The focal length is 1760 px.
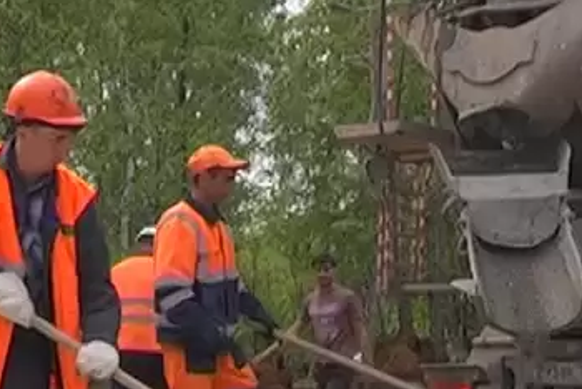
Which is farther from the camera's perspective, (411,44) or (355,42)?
(355,42)

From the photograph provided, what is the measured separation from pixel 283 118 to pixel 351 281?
81.8 inches

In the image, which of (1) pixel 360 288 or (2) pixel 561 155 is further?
(1) pixel 360 288

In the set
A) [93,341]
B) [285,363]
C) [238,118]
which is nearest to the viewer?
[93,341]

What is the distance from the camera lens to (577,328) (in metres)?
9.18

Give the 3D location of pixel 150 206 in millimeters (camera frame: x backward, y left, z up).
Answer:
(-20082, 1597, -142)

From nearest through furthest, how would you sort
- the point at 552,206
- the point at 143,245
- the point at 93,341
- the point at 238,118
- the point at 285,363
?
1. the point at 93,341
2. the point at 552,206
3. the point at 143,245
4. the point at 285,363
5. the point at 238,118

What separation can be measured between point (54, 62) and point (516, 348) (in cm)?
1108

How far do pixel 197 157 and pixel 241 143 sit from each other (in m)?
13.4

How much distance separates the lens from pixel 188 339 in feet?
26.3

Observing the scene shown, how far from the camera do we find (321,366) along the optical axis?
1168 centimetres

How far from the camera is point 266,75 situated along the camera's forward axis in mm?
21313

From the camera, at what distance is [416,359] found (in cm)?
1619

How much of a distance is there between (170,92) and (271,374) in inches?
214

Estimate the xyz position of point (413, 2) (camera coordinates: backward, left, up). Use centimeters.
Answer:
(-934, -65, 102)

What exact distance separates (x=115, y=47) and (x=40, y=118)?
1337 cm

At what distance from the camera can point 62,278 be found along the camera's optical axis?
250 inches

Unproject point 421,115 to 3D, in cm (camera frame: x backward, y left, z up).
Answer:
(-1043, -78, 47)

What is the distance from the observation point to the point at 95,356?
6129 millimetres

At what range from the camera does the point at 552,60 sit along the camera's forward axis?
8493 millimetres

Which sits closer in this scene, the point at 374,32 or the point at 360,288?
the point at 374,32

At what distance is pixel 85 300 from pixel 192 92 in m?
14.5

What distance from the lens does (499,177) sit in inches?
345
